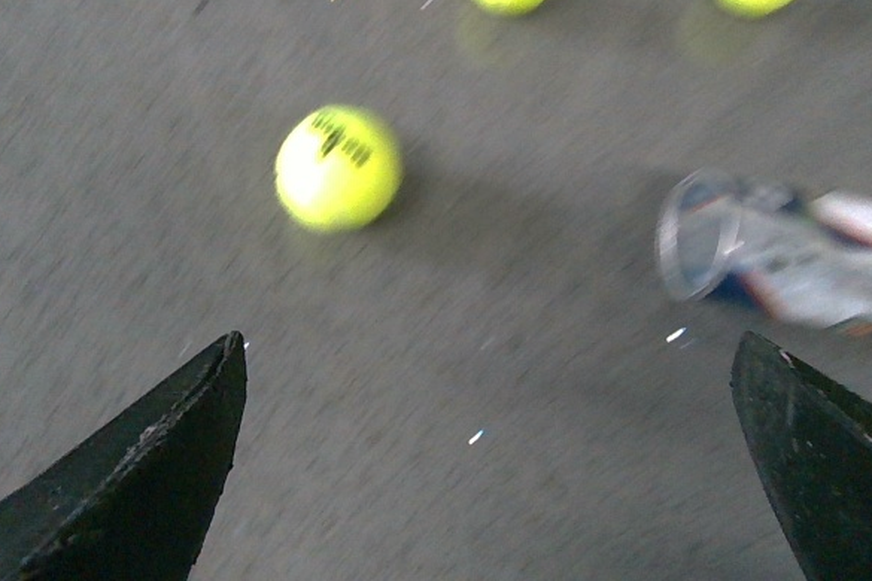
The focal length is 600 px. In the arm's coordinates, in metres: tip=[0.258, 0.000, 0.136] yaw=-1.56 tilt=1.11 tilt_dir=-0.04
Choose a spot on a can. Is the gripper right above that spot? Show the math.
Can: at (789, 255)
Going straight down, the gripper lands at: (382, 528)
Gap right in the picture ≈ 0.212 m
Gap up in the picture ≈ 0.134 m
Picture right, in the arm's axes = (cos(yaw), sin(yaw)) = (cos(-1.56), sin(-1.56)) = (0.011, -1.000)
Picture up, in the arm's axes = (-sin(yaw), cos(yaw)) = (1.000, 0.011)
Move = gap right · picture right + gap up · picture up = 0.212 · (0.011, -1.000) + 0.134 · (1.000, 0.011) = (0.136, -0.211) m
Target = tip + move = (0.258, 0.000) + (0.136, -0.211) = (0.394, -0.211) m
Length of the move = √(0.136² + (-0.211)²) = 0.251 m
Lined up (within 0.02 m)? 0.251 ≥ 0.02, so no
